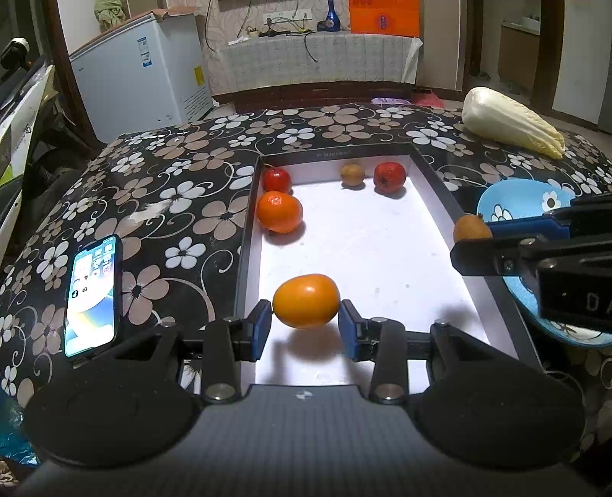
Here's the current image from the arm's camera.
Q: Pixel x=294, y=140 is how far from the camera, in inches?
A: 16.3 in
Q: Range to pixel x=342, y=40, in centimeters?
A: 134.0 cm
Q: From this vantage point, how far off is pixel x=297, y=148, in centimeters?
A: 39.4 cm
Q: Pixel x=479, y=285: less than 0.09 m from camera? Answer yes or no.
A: No
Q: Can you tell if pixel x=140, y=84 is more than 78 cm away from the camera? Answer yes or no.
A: Yes
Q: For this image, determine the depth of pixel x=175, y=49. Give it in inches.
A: 53.5 in
